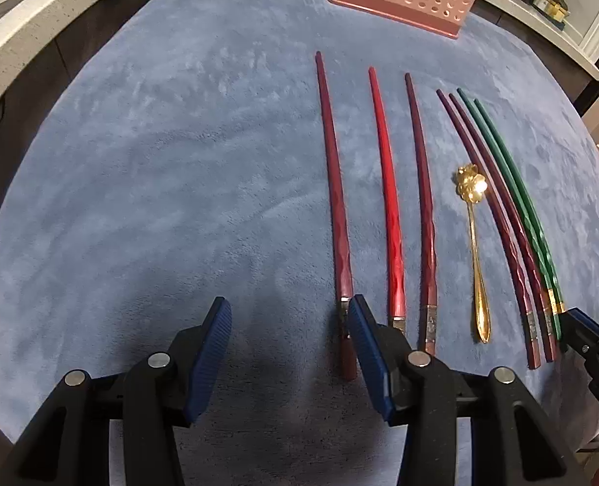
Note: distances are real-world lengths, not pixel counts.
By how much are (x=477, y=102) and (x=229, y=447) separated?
1.083 feet

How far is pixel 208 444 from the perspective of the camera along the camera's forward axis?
10.9cm

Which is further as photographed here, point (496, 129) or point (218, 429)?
point (496, 129)

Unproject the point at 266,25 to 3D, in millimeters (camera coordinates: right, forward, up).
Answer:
(-30, 230, 208)

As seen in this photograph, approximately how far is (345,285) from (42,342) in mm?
167

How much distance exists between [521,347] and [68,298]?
0.27 m

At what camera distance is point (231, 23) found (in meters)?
0.23

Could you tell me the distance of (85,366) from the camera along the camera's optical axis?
0.366 ft

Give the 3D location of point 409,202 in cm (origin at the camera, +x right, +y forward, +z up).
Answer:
(6.7, 17.2, 2.4)

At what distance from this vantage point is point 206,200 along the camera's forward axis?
15.3cm

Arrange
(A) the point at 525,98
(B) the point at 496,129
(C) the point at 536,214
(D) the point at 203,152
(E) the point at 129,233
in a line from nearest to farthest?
(E) the point at 129,233, (D) the point at 203,152, (C) the point at 536,214, (B) the point at 496,129, (A) the point at 525,98

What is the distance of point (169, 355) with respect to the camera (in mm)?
77

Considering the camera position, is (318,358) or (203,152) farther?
(203,152)

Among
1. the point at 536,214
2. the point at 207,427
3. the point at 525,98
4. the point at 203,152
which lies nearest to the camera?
the point at 207,427

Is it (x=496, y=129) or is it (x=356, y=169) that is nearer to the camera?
(x=356, y=169)

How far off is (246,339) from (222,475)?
7.0cm

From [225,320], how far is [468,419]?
0.14 meters

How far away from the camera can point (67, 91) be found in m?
0.17

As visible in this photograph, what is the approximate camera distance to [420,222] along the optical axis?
16.8 centimetres

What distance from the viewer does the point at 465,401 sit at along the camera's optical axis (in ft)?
0.22

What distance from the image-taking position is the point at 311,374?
0.13m

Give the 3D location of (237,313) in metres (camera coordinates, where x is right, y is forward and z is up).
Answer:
(-0.029, 0.135, -0.033)

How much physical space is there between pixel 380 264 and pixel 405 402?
9.4 centimetres
